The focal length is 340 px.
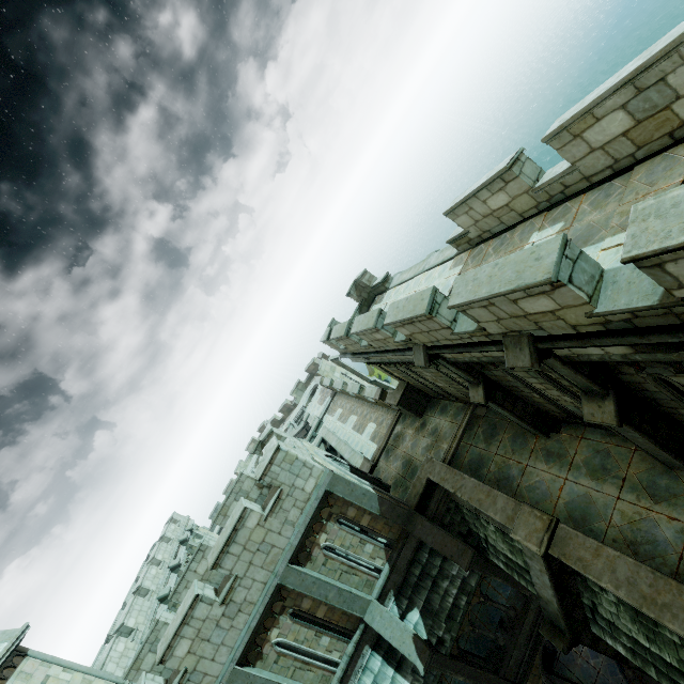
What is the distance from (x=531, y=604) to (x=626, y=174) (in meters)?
13.9

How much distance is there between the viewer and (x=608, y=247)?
538cm

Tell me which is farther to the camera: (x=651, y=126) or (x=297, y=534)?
(x=297, y=534)

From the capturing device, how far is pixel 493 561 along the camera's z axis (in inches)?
452

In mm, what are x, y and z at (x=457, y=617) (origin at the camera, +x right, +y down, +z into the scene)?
(3833, 9097, 11305)

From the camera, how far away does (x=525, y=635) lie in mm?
12094

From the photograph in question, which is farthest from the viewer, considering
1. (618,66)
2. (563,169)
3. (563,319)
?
(618,66)

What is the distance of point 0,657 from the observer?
1310 centimetres

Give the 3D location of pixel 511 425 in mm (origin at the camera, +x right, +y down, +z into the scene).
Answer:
(5696, 2821, 11500)

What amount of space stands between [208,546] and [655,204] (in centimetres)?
1629

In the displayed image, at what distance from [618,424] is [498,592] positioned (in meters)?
12.0

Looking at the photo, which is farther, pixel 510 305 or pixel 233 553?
pixel 233 553

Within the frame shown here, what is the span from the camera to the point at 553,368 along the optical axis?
6.32 m

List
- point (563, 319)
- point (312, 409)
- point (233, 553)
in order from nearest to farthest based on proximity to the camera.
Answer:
point (563, 319), point (233, 553), point (312, 409)

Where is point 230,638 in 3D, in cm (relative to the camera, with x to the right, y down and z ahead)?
(-343, 911, 1050)

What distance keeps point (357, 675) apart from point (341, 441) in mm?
12240

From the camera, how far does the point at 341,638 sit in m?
11.6

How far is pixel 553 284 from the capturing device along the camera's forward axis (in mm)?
4312

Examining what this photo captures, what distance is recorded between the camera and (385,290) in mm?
16047

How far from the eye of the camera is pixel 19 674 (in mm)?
13578

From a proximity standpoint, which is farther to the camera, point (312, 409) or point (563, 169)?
point (312, 409)

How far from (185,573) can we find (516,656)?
490 inches

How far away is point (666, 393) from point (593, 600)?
5418 millimetres
